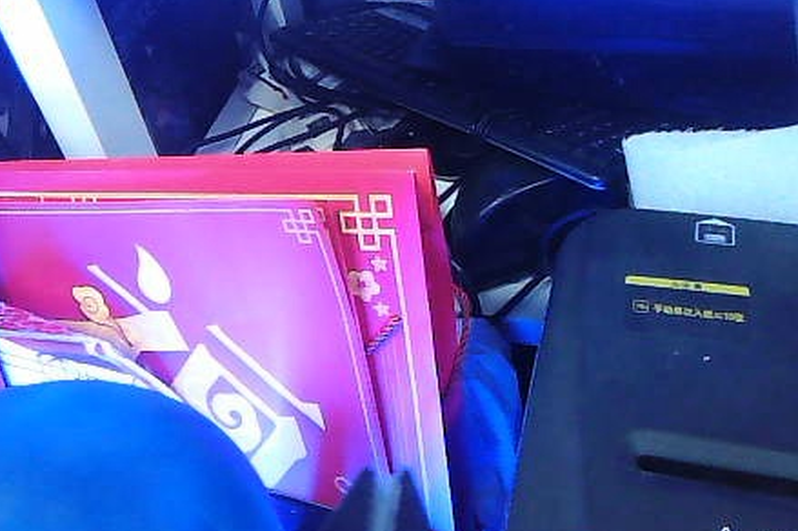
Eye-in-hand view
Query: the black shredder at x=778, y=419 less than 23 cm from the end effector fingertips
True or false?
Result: false
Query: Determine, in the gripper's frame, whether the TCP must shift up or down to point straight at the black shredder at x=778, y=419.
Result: down
